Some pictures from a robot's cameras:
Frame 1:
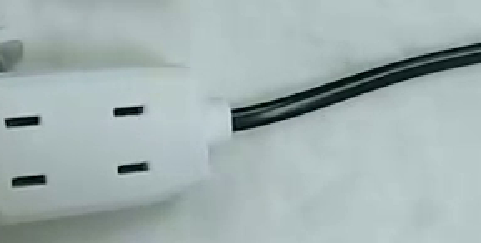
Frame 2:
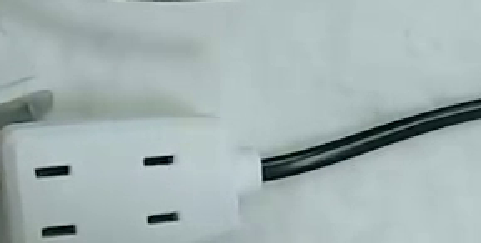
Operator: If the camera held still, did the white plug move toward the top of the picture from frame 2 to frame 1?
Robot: yes
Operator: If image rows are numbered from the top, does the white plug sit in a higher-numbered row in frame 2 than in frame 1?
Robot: yes
